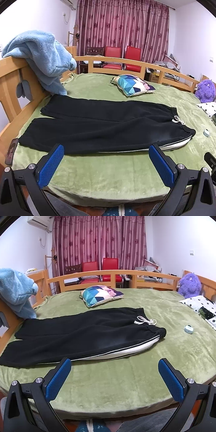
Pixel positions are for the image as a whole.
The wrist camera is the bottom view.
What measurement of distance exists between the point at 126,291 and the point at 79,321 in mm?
723

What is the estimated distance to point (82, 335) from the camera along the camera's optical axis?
472 mm

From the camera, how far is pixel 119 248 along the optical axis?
6.491ft

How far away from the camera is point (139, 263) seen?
2234 mm

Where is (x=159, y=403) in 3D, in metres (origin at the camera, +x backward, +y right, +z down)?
(-0.228, 0.164, 0.260)

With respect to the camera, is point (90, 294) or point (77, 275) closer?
point (90, 294)

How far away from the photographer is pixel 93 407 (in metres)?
0.23

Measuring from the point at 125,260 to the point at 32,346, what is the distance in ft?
8.46

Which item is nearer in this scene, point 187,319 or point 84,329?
point 84,329

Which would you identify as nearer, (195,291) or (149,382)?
(149,382)

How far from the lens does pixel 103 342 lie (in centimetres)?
44.4

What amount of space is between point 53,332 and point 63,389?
37.0 centimetres

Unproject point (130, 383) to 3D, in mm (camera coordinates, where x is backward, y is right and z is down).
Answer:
(-295, 73, 200)

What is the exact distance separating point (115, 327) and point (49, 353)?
363 millimetres

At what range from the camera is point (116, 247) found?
195.7 centimetres

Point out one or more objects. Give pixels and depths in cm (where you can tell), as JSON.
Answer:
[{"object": "floral pillow", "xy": [211, 314]}, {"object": "small teal case", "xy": [188, 329], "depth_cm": 48.7}, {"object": "purple plush", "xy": [190, 285], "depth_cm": 92.6}]

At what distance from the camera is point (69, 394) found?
26.3cm

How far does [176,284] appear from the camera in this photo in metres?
1.20
